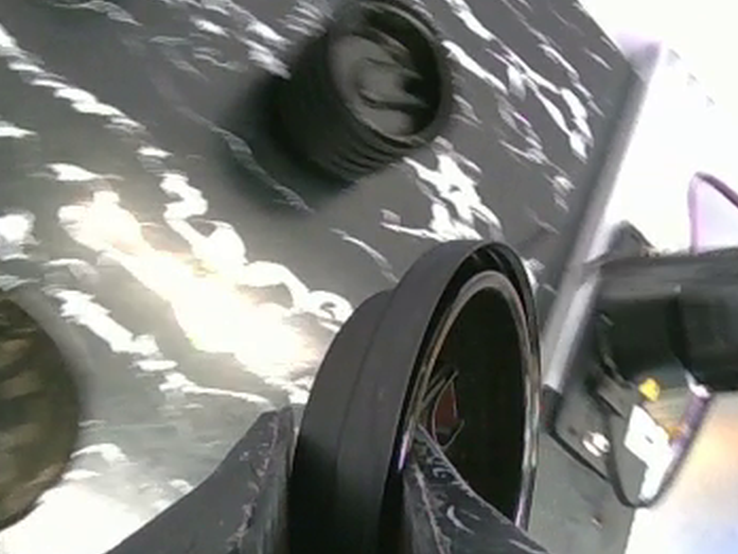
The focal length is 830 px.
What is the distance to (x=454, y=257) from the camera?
13.9cm

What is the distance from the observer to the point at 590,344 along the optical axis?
1.950ft

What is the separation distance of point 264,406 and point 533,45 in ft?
1.23

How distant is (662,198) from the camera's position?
710mm

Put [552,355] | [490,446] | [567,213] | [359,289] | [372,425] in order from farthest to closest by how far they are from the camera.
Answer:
[567,213]
[552,355]
[359,289]
[490,446]
[372,425]

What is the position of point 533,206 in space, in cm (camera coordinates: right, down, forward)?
(11.9, -5.0, 60.7)

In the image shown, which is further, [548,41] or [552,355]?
[548,41]

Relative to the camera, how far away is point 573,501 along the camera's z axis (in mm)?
553

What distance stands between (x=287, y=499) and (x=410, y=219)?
1.386 feet

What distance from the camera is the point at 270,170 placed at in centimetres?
47.5

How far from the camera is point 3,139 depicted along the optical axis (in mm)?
388

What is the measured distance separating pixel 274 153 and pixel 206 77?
2.19 inches

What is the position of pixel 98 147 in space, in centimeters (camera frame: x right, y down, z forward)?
(-13.5, -6.4, 41.5)

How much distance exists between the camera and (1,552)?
1.127 ft

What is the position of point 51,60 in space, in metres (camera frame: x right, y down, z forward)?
(-0.156, -0.106, 0.412)

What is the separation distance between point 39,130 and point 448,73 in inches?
8.86

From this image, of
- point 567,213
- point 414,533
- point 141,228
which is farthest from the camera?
point 567,213

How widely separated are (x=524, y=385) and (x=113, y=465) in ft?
0.86

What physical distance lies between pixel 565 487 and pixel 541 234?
0.18 meters

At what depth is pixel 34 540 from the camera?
1.156 feet

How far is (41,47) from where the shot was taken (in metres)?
0.41

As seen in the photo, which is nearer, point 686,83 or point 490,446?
point 490,446
